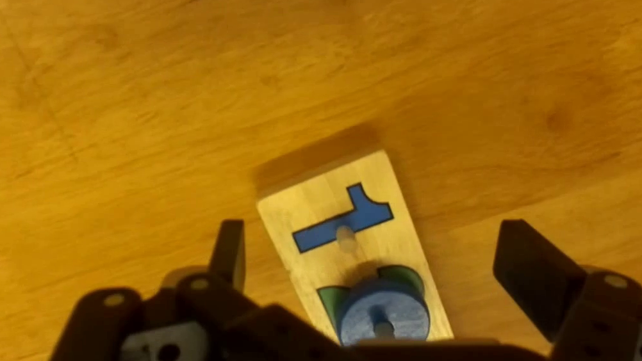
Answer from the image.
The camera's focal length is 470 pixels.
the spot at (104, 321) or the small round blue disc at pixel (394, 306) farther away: the small round blue disc at pixel (394, 306)
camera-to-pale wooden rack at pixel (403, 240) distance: 19.3 centimeters
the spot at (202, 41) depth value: 17.0 centimeters
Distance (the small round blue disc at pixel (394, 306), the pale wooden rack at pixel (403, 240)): 2.6 centimeters
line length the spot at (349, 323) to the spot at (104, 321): 11.5 centimeters
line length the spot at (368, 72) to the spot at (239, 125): 5.3 centimeters
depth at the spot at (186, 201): 19.0 centimeters
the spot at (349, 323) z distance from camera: 19.0 centimeters
